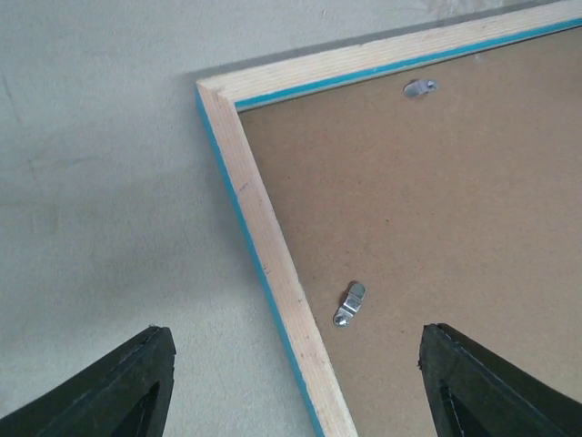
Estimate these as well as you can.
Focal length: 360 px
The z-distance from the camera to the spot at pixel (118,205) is 6.6 inches.
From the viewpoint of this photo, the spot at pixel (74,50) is 7.0 inches away.
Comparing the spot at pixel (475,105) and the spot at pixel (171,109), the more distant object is the spot at pixel (475,105).
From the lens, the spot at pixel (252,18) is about 8.0 inches away.
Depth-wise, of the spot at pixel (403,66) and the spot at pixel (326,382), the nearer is the spot at pixel (326,382).
